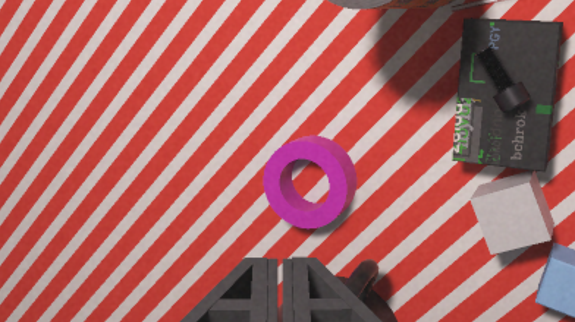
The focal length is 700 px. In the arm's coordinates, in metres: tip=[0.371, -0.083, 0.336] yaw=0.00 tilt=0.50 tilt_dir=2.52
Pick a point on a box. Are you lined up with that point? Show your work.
Box: pixel (478, 106)
Spot straight below the gripper: (483, 99)
Gap right in the picture ≈ -0.002 m
Gap up in the picture ≈ -0.004 m
Picture right, in the arm's axes = (cos(yaw), sin(yaw)) = (cos(0.00), sin(0.00)) = (1.000, 0.000)
Picture up, in the arm's axes = (-sin(yaw), cos(yaw)) = (0.000, 1.000)
Move = gap right × picture right + gap up × picture up = -0.002 × (1.000, 0.000) + (-0.004) × (0.000, 1.000) = (-0.002, -0.004) m
New position = tip + move = (0.371, -0.083) + (-0.002, -0.004) = (0.369, -0.087) m
Length of the move = √((-0.002)² + (-0.004)²) = 0.004 m
Lined up (within 0.02 m)? 0.004 < 0.02, so yes
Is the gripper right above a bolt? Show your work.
Bolt: pixel (505, 87)
Spot straight below the gripper: (483, 99)
Gap right in the picture ≈ 0.012 m
Gap up in the picture ≈ 0.008 m
Picture right, in the arm's axes = (cos(yaw), sin(yaw)) = (cos(0.00), sin(0.00)) = (1.000, 0.000)
Picture up, in the arm's axes = (-sin(yaw), cos(yaw)) = (0.000, 1.000)
Move = gap right × picture right + gap up × picture up = 0.012 × (1.000, 0.000) + 0.008 × (0.000, 1.000) = (0.012, 0.008) m
New position = tip + move = (0.371, -0.083) + (0.012, 0.008) = (0.383, -0.075) m
Length of the move = √(0.012² + 0.008²) = 0.014 m
Lined up (within 0.02 m)? 0.014 < 0.02, so yes
